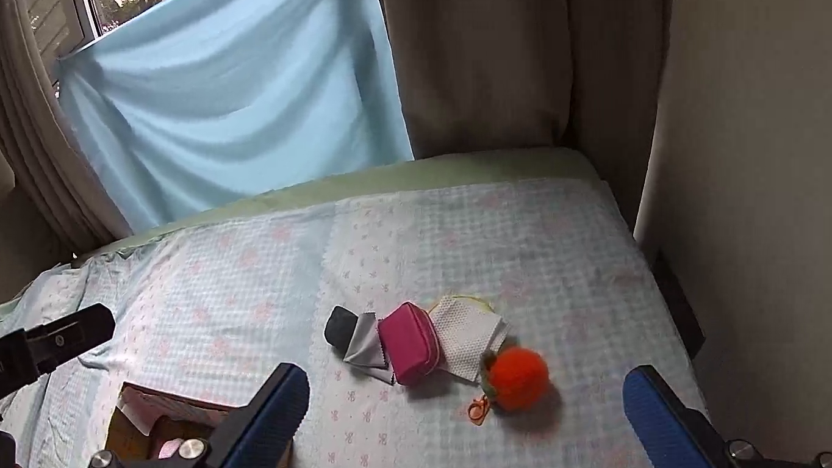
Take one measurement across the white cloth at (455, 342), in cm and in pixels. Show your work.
Physical size ≈ 10.6 cm
Edge pixels: (438, 367), (483, 304)
Size in pixels = √((483 - 438)² + (367 - 304)²) = 77 px
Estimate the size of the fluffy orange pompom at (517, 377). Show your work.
Physical size ≈ 7.7 cm
Edge pixels: (493, 402), (540, 355)
Size in pixels = √((540 - 493)² + (402 - 355)²) = 66 px
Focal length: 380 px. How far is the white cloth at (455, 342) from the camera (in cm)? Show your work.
Distance = focal length × physical size / size in pixels = 380 × 10.6 / 77 = 52.3 cm
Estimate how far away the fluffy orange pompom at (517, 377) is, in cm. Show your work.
Distance = focal length × physical size / size in pixels = 380 × 7.7 / 66 = 44.3 cm
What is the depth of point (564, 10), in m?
0.591
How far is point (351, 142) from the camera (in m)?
1.042
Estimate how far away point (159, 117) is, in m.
0.848
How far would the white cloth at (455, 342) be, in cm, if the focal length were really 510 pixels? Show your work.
Distance = focal length × physical size / size in pixels = 510 × 10.6 / 77 = 70.2 cm
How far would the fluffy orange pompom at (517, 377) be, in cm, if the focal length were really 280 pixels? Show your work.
Distance = focal length × physical size / size in pixels = 280 × 7.7 / 66 = 32.7 cm
